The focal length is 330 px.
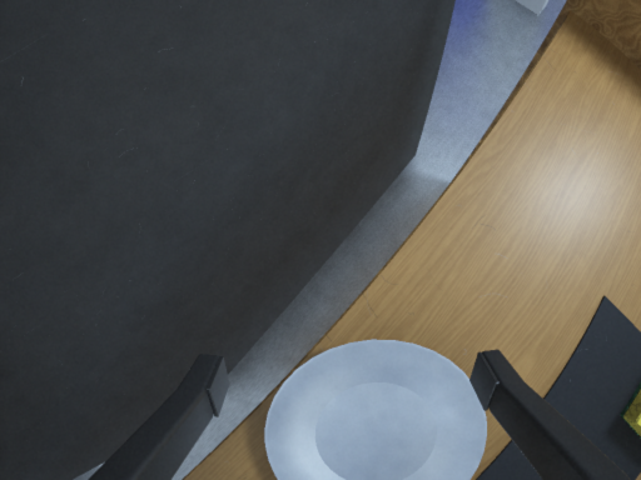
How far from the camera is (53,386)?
0.887ft

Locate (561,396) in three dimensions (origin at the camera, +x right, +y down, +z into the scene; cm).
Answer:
(22.8, 14.9, 22.8)

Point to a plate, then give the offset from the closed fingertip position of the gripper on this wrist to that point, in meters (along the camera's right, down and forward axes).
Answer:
(376, 416), offset (0.035, 0.101, 0.133)

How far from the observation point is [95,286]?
0.255 metres

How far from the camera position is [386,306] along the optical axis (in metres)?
0.272

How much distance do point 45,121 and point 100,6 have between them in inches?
2.72

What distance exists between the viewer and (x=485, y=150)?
10.80 inches

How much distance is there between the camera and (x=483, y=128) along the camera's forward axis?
3.785 feet

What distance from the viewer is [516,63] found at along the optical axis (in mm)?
1163

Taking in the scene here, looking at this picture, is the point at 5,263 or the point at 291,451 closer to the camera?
the point at 5,263

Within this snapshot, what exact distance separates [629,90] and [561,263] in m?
0.263

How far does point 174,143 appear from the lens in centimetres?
23.3

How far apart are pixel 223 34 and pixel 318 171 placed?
0.341 metres

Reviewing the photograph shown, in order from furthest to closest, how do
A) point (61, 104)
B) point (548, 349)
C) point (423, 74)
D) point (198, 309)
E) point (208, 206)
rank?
point (423, 74), point (198, 309), point (208, 206), point (548, 349), point (61, 104)

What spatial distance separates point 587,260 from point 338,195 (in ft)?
1.757

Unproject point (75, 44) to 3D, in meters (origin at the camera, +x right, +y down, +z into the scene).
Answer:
(-0.126, -0.101, 0.115)

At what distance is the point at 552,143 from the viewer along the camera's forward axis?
0.263m

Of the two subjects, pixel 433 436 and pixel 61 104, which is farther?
pixel 433 436
